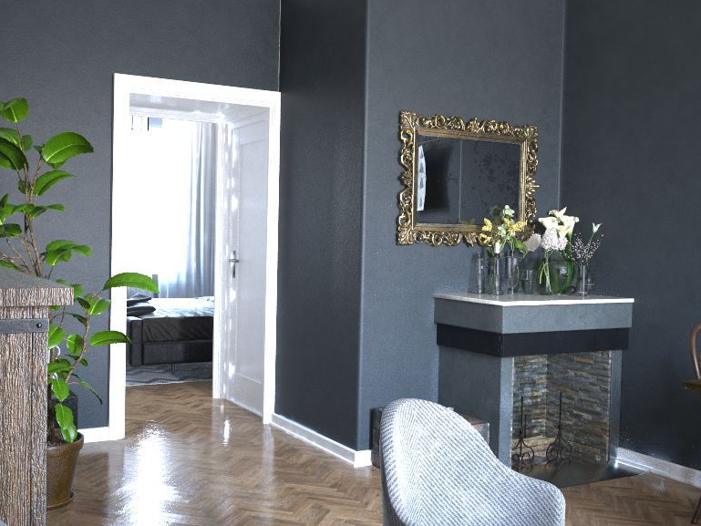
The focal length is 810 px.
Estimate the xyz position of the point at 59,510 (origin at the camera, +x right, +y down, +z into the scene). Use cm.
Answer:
(-135, 115, 370)

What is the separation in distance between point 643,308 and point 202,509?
8.97 ft

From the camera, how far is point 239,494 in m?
4.02

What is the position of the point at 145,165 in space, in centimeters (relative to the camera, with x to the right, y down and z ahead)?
(-248, -118, 965)

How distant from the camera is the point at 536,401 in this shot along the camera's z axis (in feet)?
17.2

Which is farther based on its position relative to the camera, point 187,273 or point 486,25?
point 187,273

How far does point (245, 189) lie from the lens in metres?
6.08

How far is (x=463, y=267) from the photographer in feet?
16.3

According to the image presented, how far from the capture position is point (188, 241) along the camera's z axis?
9.95m

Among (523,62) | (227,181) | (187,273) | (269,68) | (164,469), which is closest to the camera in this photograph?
(164,469)

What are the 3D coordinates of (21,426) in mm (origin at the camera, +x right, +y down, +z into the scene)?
(-714, 354, 1725)

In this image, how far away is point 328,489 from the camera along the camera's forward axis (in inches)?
164

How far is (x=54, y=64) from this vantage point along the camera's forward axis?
476 centimetres

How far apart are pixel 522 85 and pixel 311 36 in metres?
1.37

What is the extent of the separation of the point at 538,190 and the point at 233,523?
288 centimetres

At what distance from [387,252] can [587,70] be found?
177 centimetres

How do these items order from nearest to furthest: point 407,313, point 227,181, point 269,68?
1. point 407,313
2. point 269,68
3. point 227,181

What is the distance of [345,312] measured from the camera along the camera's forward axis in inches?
187

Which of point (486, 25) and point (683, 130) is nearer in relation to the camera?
point (683, 130)

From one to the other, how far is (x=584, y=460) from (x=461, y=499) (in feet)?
8.69

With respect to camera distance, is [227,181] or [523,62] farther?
[227,181]

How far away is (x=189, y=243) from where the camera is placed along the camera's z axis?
32.6 ft

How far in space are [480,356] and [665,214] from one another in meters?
1.32
